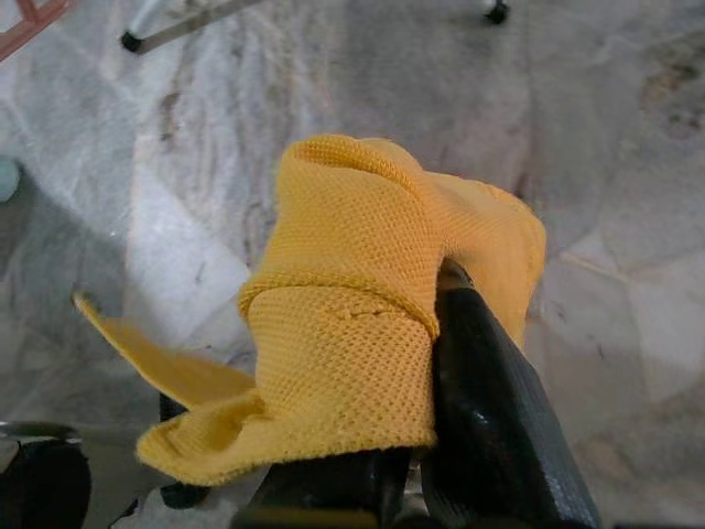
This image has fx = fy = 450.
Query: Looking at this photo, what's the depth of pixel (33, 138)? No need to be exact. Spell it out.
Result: Seven hundred sixty-nine millimetres
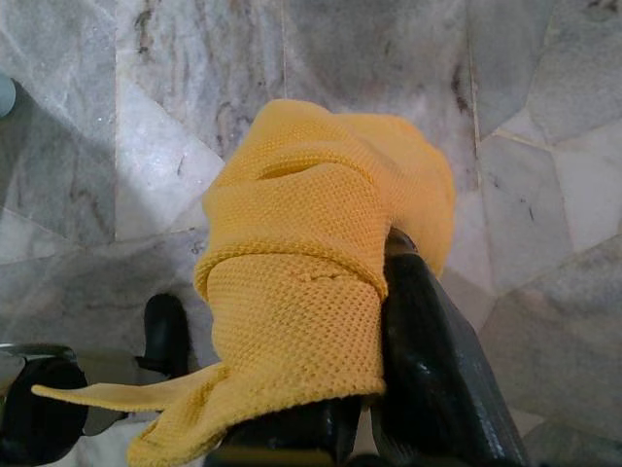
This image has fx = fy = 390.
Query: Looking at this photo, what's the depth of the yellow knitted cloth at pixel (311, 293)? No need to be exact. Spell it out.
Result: Fifty-seven millimetres
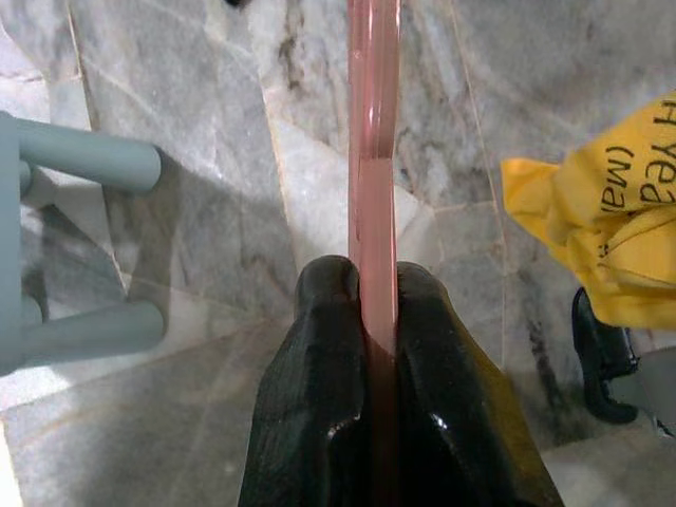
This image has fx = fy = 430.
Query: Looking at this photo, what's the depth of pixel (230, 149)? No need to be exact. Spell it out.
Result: Seven hundred twenty millimetres
